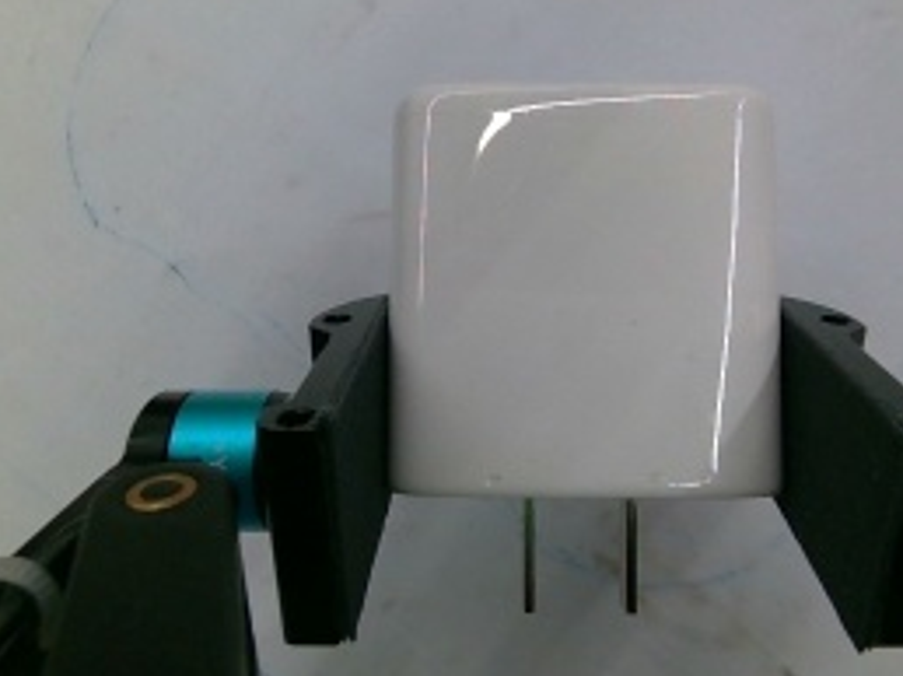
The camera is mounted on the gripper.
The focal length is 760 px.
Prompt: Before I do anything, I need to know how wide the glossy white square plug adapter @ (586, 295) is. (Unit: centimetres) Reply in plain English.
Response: The real-world width of the glossy white square plug adapter @ (586, 295) is close to 4.8 centimetres.

